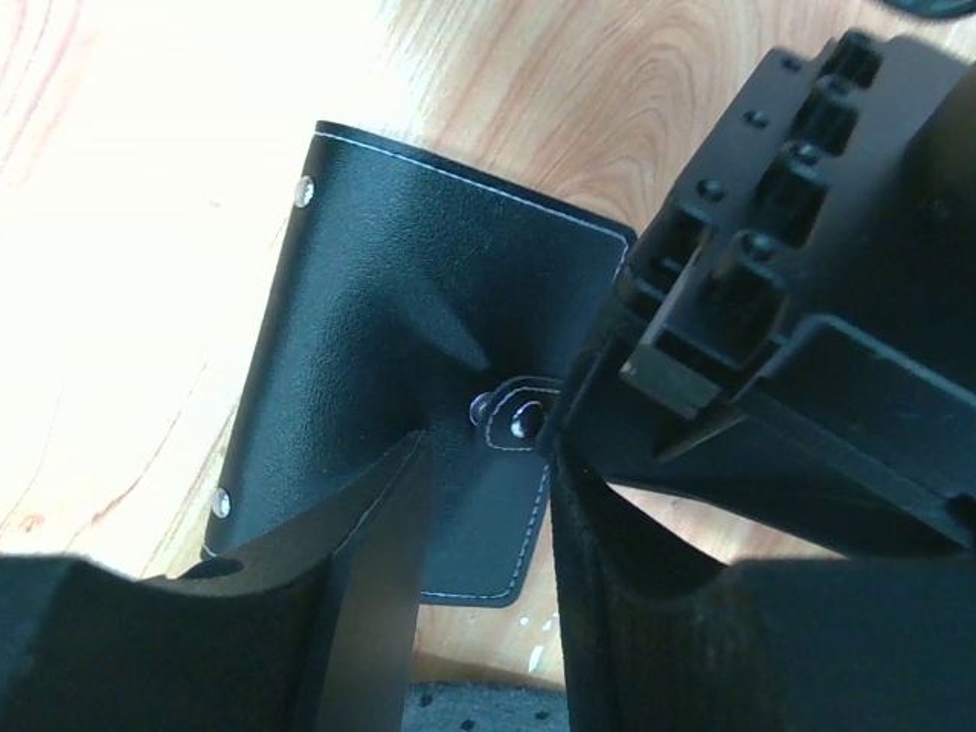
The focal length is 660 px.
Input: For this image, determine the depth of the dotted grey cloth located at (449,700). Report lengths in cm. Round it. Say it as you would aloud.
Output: eighteen centimetres
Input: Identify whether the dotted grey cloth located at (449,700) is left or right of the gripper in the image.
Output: left
